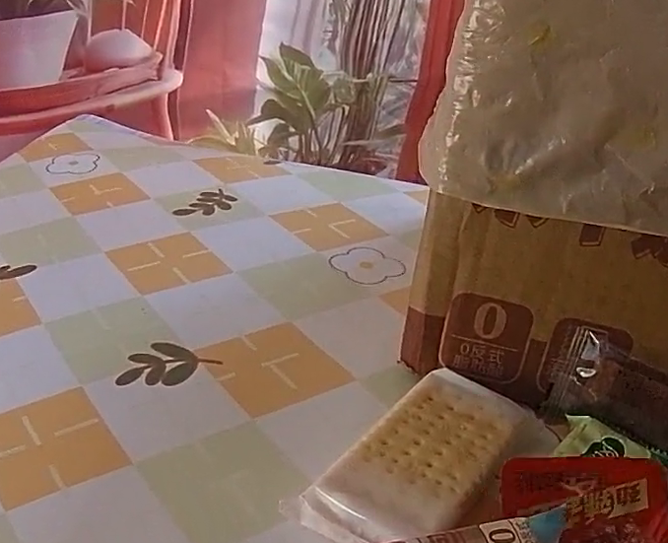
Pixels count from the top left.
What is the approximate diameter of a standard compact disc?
About 12 centimetres

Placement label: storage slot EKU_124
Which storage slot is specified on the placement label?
EKU_124

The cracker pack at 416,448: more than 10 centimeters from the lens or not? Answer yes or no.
Yes.

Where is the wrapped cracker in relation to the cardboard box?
The wrapped cracker is next to the cardboard box.

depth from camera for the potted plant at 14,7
Estimated at 71.3 centimeters.

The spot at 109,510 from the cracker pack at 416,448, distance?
The distance is about 11.4 centimeters.

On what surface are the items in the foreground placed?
A table with a checked covering

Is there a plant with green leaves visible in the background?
Yes, there is.

